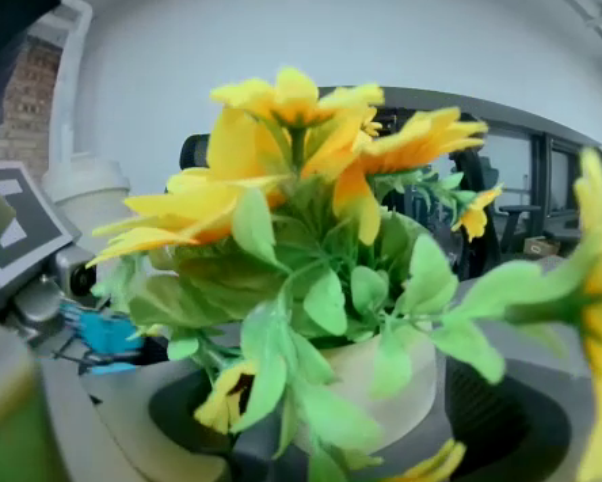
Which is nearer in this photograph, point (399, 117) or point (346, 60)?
point (346, 60)

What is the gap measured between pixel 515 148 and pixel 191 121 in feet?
7.977

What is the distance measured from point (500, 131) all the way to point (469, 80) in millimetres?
772

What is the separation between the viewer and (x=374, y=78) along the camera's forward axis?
2.749 ft

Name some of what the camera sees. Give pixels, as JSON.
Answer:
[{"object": "pot", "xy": [406, 403]}]

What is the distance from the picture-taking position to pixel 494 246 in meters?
0.543

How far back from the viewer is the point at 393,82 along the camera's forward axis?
829 mm

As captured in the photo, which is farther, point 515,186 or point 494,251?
point 515,186

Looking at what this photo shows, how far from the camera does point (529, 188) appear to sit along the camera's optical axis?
1139 mm

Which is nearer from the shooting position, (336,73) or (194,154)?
(194,154)

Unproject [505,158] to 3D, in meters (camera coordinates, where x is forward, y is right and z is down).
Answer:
(1.121, 1.684, -0.755)

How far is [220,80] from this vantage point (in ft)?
2.980

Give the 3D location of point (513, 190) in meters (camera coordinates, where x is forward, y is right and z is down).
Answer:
(1.178, 1.854, -0.490)

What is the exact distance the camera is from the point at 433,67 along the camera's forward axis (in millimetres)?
773

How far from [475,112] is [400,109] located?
552mm

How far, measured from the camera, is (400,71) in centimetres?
80.8

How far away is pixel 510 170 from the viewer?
1.135 m

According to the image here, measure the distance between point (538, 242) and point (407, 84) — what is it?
1.738 metres
